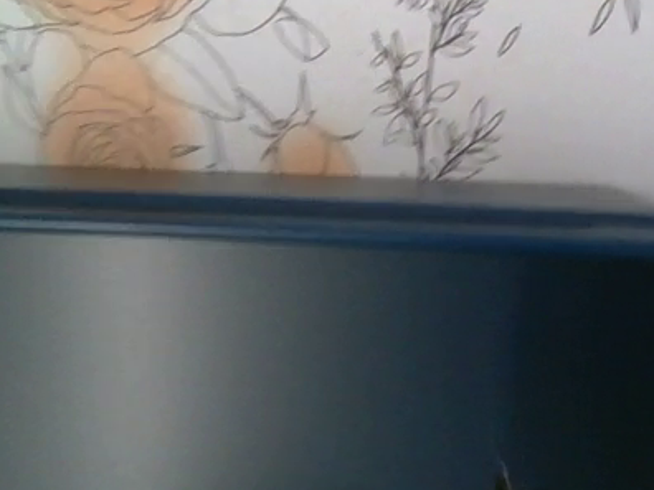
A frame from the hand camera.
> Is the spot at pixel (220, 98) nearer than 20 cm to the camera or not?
yes
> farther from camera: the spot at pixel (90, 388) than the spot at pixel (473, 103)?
yes
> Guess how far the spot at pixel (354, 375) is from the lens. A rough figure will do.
The spot at pixel (354, 375) is at a depth of 14 cm.
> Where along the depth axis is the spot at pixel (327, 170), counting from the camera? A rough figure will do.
Seen from the camera, the spot at pixel (327, 170) lies at a depth of 14 cm.
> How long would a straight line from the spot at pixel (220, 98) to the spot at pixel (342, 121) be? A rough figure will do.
Straight-line distance, the spot at pixel (220, 98) to the spot at pixel (342, 121): 2 cm.
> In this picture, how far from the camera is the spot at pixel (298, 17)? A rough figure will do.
The z-distance from the camera to the spot at pixel (298, 17) is 13 cm.
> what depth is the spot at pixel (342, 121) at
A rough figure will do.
The estimated depth of the spot at pixel (342, 121) from the camera is 13 cm.
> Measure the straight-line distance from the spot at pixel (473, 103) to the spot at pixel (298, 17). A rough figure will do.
The distance separating the spot at pixel (473, 103) and the spot at pixel (298, 17) is roughly 4 cm.
